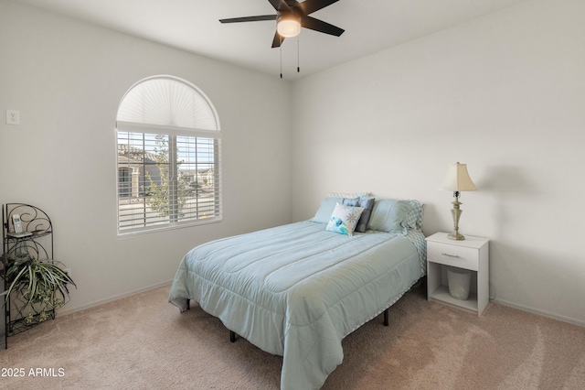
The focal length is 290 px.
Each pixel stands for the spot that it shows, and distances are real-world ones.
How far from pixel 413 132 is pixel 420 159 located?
313mm

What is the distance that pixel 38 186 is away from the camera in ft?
8.16

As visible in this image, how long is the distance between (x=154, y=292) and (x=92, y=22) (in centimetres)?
266

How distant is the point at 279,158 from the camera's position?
14.4ft

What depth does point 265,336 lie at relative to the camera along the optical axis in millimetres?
1751

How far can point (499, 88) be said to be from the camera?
8.63 feet

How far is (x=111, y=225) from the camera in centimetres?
289

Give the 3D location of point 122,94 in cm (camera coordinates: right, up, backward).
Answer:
(-168, 99, -289)

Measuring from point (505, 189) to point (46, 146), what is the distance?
4.05 metres

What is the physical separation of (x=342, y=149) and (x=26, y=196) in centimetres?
328

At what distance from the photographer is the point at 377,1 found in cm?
239

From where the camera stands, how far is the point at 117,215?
2.93m

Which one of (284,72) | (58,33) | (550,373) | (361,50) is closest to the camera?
(550,373)

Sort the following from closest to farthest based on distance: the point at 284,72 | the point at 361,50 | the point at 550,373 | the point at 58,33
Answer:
the point at 550,373, the point at 58,33, the point at 361,50, the point at 284,72

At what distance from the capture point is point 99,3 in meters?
2.38

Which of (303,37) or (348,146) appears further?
(348,146)

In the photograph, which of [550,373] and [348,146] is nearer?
[550,373]

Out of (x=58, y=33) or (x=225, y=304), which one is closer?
(x=225, y=304)

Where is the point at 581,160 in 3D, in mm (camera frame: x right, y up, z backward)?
(2262, 268, -2287)

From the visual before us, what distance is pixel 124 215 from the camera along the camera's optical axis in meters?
2.98

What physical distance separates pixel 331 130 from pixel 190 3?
2.22 m

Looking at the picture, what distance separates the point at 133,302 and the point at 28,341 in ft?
2.57

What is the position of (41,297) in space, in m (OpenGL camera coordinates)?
(-1.92, -0.78, -2.24)
